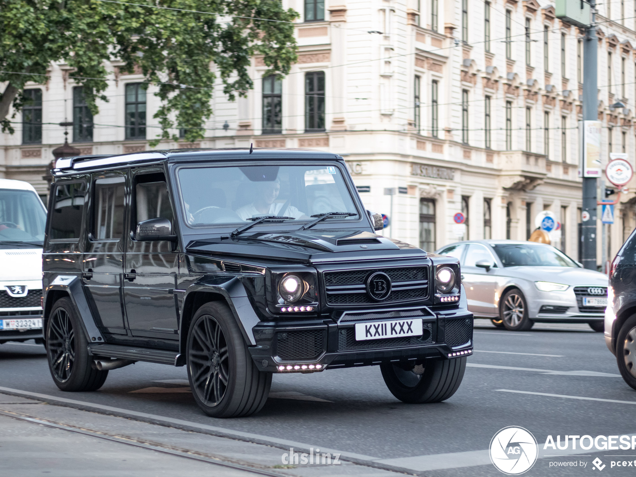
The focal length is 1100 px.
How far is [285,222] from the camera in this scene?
27.5ft

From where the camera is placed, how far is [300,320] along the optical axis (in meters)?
7.27

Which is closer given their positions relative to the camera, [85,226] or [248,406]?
[248,406]

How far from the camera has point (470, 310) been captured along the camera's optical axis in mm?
20032

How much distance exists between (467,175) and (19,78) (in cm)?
1972

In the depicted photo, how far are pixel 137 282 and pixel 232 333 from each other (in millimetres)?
1651

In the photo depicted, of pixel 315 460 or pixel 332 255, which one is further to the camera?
pixel 332 255

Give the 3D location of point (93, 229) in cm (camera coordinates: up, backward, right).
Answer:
(8, -955, -195)

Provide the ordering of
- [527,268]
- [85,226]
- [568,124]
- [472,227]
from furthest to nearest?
[568,124], [472,227], [527,268], [85,226]

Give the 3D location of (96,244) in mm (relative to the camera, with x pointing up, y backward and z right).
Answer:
(-51, -9435, -1900)

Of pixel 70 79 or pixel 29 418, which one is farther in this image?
pixel 70 79

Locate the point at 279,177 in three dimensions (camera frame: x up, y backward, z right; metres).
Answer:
(0.48, -8.65, -0.31)

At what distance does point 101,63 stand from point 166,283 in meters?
24.6

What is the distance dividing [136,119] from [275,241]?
3824cm

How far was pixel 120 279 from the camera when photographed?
898 cm

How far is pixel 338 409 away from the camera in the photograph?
8298 millimetres

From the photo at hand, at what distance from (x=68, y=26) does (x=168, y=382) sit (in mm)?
21871

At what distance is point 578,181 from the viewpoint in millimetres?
54575

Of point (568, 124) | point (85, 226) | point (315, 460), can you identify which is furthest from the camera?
point (568, 124)

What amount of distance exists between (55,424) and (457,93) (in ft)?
122

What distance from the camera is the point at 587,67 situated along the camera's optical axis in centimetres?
2541

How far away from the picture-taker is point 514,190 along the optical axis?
47612mm

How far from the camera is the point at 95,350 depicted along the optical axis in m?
9.22
